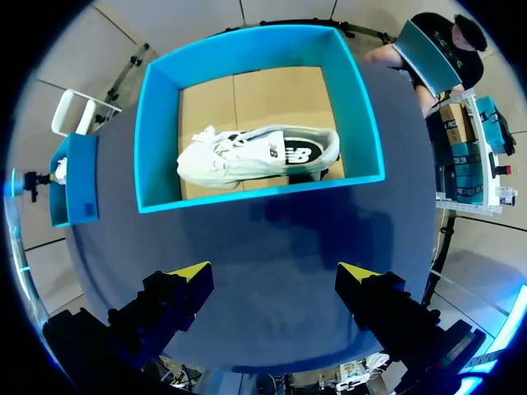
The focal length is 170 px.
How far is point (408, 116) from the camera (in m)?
0.325
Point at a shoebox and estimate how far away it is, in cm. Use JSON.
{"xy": [332, 62], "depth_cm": 25.2}
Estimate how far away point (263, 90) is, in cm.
32.6
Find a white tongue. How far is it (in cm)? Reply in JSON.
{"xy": [268, 147], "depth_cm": 24.3}
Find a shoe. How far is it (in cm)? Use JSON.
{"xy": [222, 160], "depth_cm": 24.8}
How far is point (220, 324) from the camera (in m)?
0.379
